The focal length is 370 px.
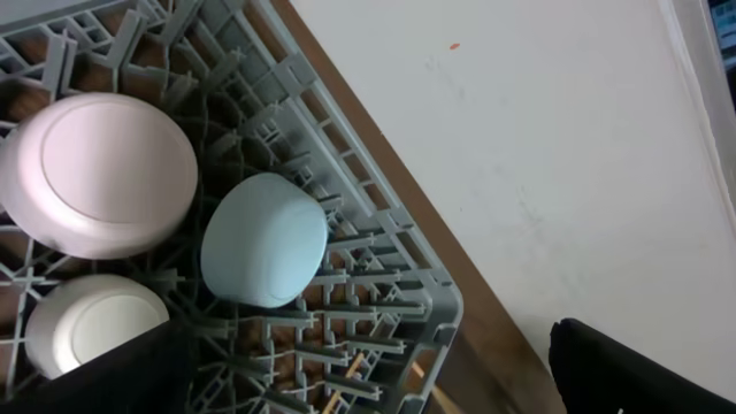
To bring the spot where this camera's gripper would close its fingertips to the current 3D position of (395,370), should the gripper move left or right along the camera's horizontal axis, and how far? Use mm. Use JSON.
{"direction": "right", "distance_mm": 30}

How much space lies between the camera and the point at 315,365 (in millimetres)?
409

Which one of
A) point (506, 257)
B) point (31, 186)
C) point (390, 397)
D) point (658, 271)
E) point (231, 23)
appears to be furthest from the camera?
point (506, 257)

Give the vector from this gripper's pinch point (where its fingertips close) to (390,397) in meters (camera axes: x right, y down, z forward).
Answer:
(0.023, 0.176, 0.316)

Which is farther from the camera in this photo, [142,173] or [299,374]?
[299,374]

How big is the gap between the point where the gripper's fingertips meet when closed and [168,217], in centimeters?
21.8

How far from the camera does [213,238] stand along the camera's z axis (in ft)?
0.943

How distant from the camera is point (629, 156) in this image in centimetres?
43.5

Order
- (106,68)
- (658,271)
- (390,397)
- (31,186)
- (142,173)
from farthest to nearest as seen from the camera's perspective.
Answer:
(658,271) > (390,397) > (106,68) > (142,173) > (31,186)

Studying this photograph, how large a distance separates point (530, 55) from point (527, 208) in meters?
0.227

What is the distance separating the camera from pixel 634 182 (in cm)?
45.3

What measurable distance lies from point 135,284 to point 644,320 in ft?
2.307

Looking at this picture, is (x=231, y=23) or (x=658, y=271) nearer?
(x=231, y=23)

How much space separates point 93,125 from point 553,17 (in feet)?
1.363

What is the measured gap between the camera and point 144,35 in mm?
338

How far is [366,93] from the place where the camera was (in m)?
0.540

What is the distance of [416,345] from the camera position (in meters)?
0.456

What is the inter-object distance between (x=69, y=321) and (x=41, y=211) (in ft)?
0.223

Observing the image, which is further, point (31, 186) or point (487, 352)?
point (487, 352)

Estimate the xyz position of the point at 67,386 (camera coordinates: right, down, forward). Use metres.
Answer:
(-0.051, 0.030, 0.062)

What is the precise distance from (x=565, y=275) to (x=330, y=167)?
43.4 centimetres

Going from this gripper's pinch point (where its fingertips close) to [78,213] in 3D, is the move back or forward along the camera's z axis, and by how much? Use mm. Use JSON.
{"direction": "forward", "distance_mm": 128}

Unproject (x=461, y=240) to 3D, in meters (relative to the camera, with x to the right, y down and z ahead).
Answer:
(0.161, 0.058, 0.660)

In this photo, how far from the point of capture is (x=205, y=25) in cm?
38.4

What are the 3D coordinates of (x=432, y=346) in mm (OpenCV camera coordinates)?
(74, 165, 444)

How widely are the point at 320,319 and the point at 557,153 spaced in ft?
1.173

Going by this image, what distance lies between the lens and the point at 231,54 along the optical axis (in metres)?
0.328
